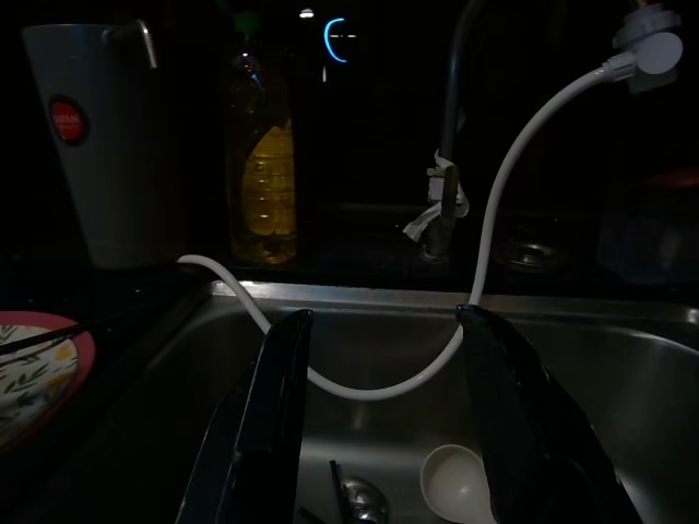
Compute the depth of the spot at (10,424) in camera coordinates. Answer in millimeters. 243 millimeters
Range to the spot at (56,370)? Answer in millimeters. 289 millimeters
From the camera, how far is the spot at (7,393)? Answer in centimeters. 27.4 centimeters
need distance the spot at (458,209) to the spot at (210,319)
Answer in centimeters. 27.3 centimeters
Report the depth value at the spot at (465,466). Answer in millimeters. 454 millimeters
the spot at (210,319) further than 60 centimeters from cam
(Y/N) N
